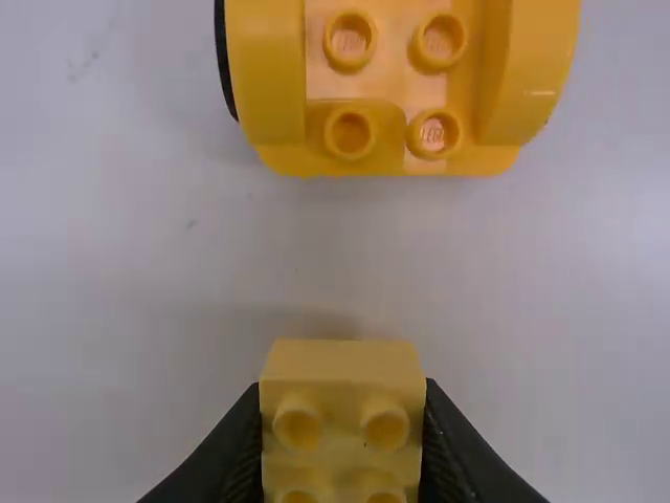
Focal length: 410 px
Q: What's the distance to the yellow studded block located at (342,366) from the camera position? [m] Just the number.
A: 0.085
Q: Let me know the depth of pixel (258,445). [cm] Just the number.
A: 7.5
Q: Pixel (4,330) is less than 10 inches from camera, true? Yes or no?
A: Yes.
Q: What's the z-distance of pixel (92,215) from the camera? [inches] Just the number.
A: 3.8
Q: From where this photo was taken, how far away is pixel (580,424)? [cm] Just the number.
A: 12.0
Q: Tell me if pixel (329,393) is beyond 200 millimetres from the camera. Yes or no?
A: No.
